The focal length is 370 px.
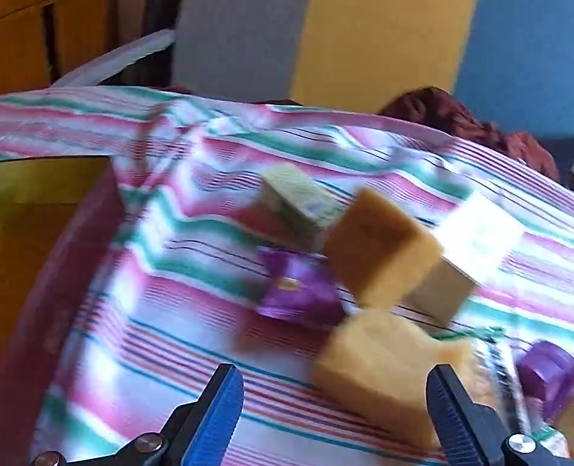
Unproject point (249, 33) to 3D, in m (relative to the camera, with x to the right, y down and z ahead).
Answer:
(-0.108, -0.513, 0.849)

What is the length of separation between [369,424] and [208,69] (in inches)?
38.35

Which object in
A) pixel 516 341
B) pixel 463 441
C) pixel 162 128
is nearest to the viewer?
pixel 463 441

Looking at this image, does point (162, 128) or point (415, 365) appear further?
point (162, 128)

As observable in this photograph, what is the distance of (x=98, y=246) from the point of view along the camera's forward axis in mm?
247

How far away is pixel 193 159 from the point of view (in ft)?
1.147

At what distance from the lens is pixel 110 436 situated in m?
0.161

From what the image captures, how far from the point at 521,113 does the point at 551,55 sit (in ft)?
0.568

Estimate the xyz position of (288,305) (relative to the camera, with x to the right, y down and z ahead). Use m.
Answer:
(0.000, 0.042, 0.211)

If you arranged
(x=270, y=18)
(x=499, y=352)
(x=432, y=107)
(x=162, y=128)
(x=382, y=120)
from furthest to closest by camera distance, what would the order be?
1. (x=270, y=18)
2. (x=432, y=107)
3. (x=382, y=120)
4. (x=162, y=128)
5. (x=499, y=352)

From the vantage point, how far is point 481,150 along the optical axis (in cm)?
37.3

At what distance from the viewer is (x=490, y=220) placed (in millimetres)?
251

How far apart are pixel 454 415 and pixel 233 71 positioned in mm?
979

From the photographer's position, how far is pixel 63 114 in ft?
1.500

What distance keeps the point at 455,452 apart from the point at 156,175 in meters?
0.313

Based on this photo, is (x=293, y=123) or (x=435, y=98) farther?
(x=435, y=98)

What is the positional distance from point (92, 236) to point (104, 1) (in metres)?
1.367

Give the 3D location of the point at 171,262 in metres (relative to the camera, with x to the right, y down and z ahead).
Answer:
(-0.085, 0.021, 0.262)

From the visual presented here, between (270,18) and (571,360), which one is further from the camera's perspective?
(270,18)

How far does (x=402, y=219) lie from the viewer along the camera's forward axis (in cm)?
21.0

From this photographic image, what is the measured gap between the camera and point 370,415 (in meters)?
0.175

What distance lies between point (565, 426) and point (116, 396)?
0.877 ft

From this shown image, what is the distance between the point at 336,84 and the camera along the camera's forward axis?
84.2cm
